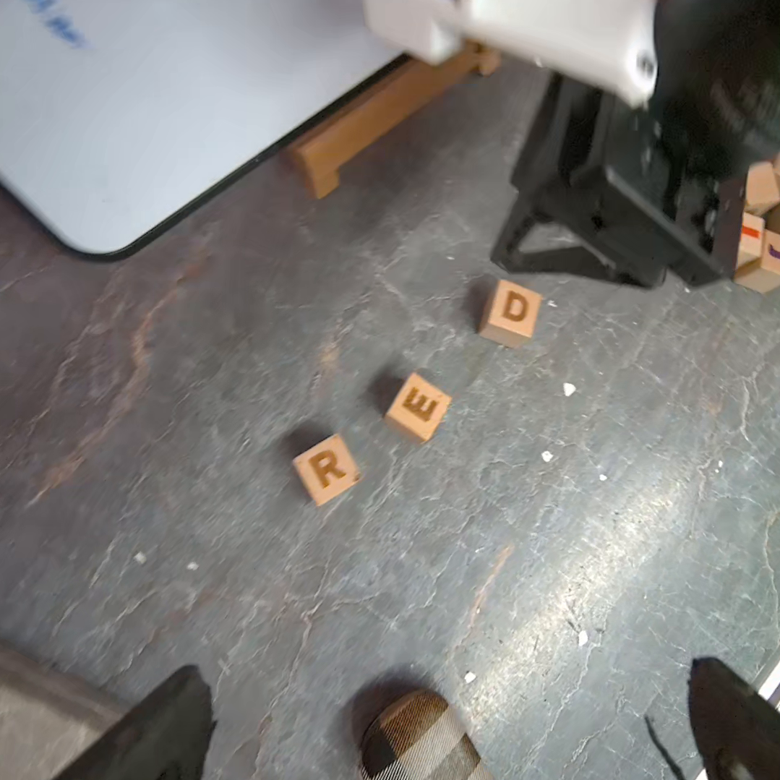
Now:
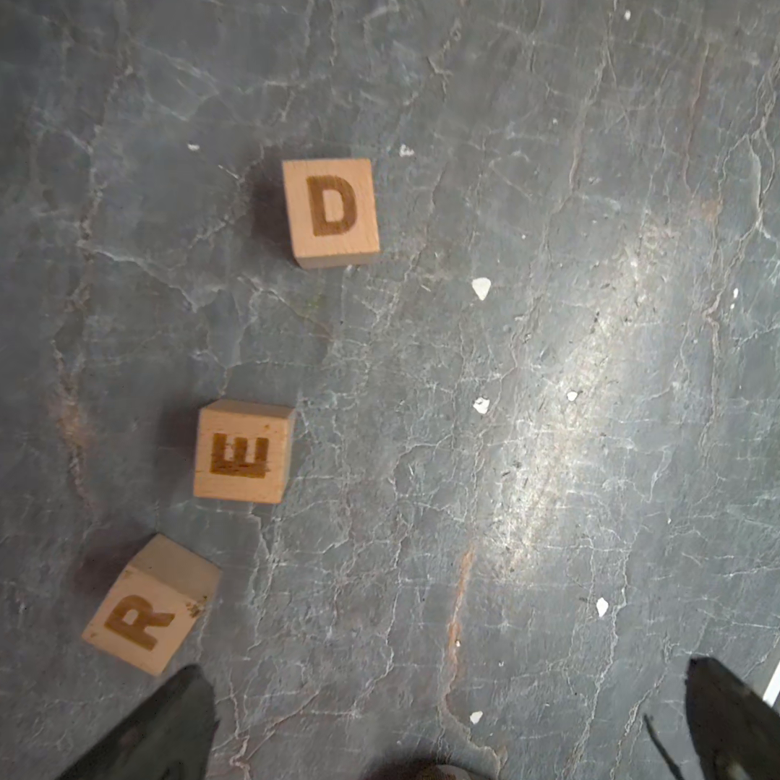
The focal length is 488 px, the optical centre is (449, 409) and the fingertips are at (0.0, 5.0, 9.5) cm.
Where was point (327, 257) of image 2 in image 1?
[500, 330]
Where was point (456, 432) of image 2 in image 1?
[526, 465]
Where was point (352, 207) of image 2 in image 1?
[524, 312]
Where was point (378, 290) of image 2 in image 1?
[512, 364]
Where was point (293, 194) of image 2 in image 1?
[499, 294]
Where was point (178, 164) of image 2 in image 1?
[440, 262]
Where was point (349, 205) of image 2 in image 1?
[523, 310]
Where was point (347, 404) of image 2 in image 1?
[471, 417]
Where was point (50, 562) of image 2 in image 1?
[275, 424]
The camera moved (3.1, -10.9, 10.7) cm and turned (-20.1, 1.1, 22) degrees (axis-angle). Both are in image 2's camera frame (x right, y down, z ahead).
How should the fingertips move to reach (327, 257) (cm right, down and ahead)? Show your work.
In image 1: (500, 330)
Lens distortion: small
Without the rotation = (500, 330) rotated by (20.1, -1.1, -22) degrees = (423, 126)
Disparity in y = 126 - 257 = -131 px
Pixels from centre = 126 - 409 = -283 px
Depth = (focal length * move down - pixels from centre * move ahead) / disparity = (488 * (-10.9) - (-283) * 10.7) / (-131) = (-5319.2 - (-3028.1)) / (-131) = -2291.1 / (-131) = 17.5 cm
Right of the camera: about -4.4 cm
Down from the camera: about -5.1 cm
Offset = (right, down, depth) - fingertips = (-4.4, -5.1, 17.5) - (0.0, 5.0, 9.5) = (-4.4, -10.1, 8.0) cm
Would closing now pinch that exact spot? no
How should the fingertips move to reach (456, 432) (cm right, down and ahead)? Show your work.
In image 1: (526, 465)
Lens distortion: small
Without the rotation = (526, 465) rotated by (20.1, -1.1, -22) degrees = (501, 263)
Disparity in y = 263 - 432 = -169 px
Pixels from centre = 263 - 409 = -146 px
Depth = (focal length * move down - pixels from centre * move ahead) / disparity = (488 * (-10.9) - (-146) * 10.7) / (-169) = (-5319.2 - (-1562.2)) / (-169) = -3757 / (-169) = 22.2 cm
Right of the camera = (x - centre x) * depth / focal length = (456 - 449) * 22.2 / 488 = 0.3 cm
Down from the camera = (y - centre y) * depth / focal length = (432 - 409) * 22.2 / 488 = 1.0 cm
Offset = (right, down, depth) - fingertips = (0.3, 1.0, 22.2) - (0.0, 5.0, 9.5) = (0.3, -4.0, 12.7) cm
Would closing now pinch that exact spot? no
